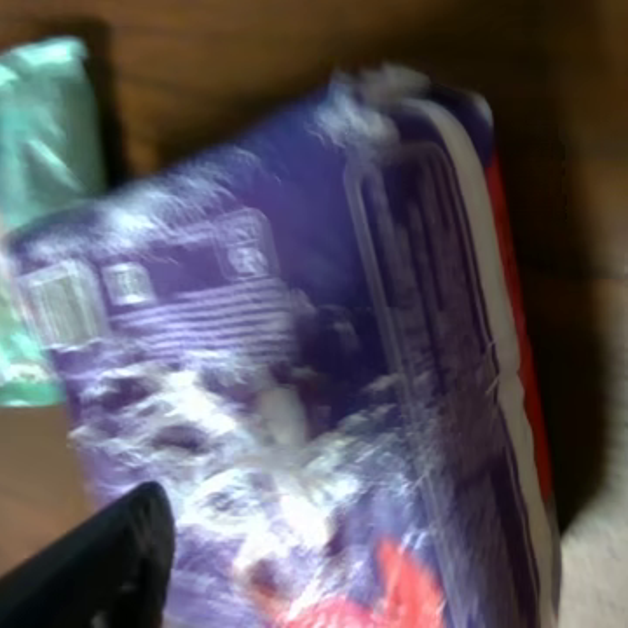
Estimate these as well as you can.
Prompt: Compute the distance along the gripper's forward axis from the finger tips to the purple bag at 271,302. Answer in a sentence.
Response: Counting only the direction the gripper points, the purple bag at 271,302 is ahead of the jaw tips by 2.6 cm.

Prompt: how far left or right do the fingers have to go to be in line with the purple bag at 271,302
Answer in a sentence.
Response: Centering the tool tip on the purple bag at 271,302 calls for a sideways translation of 2.3 cm to the left.

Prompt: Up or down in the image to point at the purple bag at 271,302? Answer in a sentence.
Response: To point right at the purple bag at 271,302, the image-frame shift for the gripper is up.

